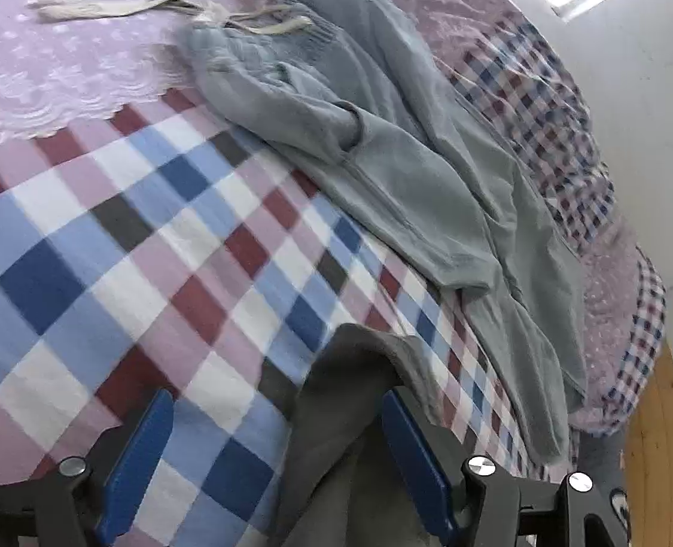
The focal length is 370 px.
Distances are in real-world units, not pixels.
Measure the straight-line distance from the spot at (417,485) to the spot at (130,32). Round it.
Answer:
A straight line from the spot at (417,485) to the spot at (130,32) would be 30 cm long.
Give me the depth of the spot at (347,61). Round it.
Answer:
From the lens, the spot at (347,61) is about 34 cm away.
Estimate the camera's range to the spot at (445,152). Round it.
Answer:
Seen from the camera, the spot at (445,152) lies at a depth of 44 cm.
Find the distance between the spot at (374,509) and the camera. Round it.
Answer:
The camera depth at the spot at (374,509) is 12 cm.
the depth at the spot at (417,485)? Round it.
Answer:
The spot at (417,485) appears at a camera distance of 8 cm.
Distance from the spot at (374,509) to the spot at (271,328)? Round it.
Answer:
The spot at (374,509) lies at a distance from the spot at (271,328) of about 10 cm.
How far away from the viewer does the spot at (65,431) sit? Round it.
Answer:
The z-distance from the camera to the spot at (65,431) is 8 cm.
